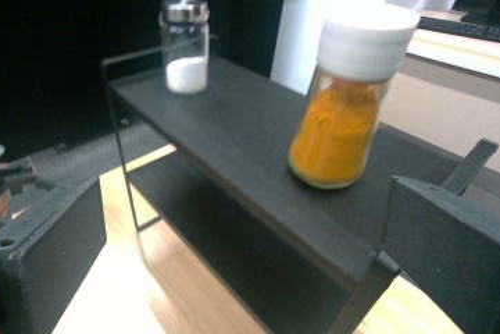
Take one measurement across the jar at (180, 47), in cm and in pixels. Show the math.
Real span: about 5.4 cm
Edge pixels: (163, 47), (207, 47)
Span in the image = 207 - 163 = 44 px
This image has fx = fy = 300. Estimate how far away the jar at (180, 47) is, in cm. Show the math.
Depth = focal length * real span / span in the image = 300 * 5.4 / 44 = 36.8 cm
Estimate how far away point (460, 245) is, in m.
0.069
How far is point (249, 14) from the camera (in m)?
1.452
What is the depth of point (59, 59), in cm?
102.7
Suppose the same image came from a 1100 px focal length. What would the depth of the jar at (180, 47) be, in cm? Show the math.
Depth = focal length * real span / span in the image = 1100 * 5.4 / 44 = 135.0 cm
